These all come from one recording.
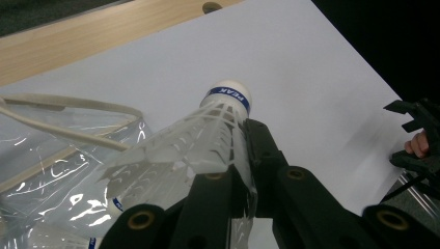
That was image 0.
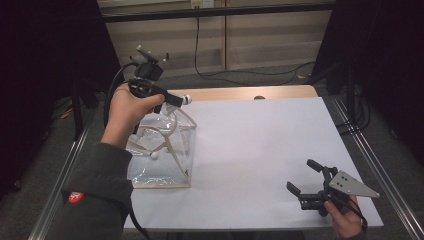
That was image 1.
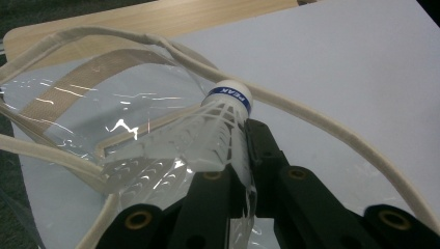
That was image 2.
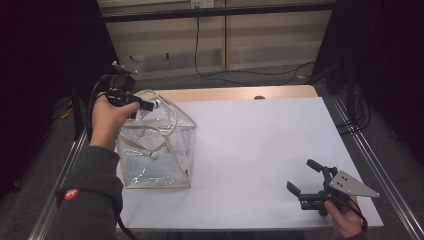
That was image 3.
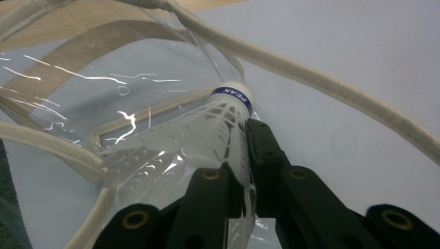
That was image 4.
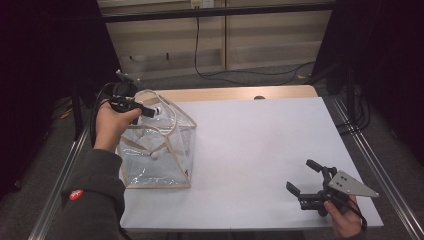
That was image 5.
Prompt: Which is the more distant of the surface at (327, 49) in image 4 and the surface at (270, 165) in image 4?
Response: It would be the surface at (327, 49) in image 4.

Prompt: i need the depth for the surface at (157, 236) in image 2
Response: About 56 mm.

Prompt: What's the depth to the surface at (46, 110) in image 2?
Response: 207 mm, roughly.

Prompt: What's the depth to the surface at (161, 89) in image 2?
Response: Somewhere near 337 mm.

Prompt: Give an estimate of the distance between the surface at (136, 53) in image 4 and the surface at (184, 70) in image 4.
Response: Around 69 mm.

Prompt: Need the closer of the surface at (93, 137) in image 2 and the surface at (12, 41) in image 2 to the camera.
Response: I'd say the surface at (93, 137) in image 2.

